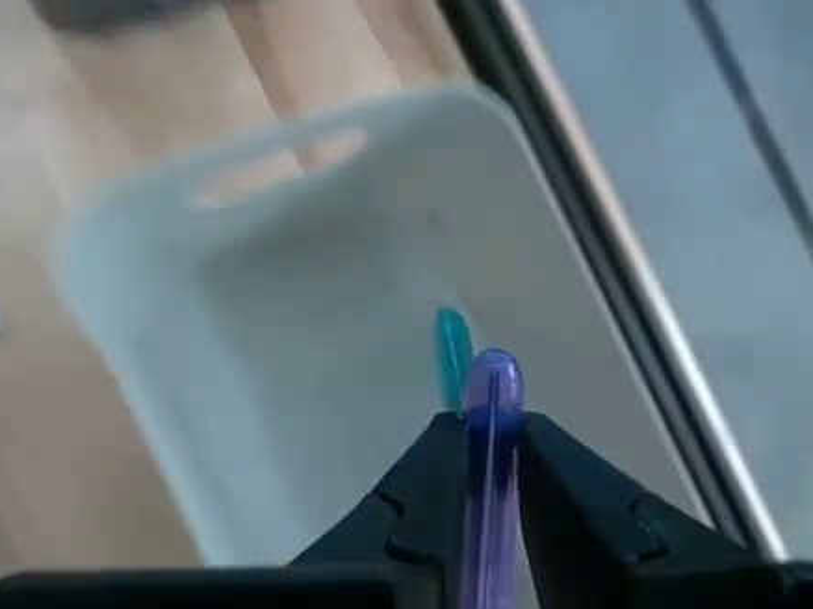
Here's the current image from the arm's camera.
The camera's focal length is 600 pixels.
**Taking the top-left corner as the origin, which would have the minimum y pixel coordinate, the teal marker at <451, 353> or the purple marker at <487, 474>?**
The teal marker

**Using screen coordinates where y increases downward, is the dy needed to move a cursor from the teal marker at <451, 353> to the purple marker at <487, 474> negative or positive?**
Positive

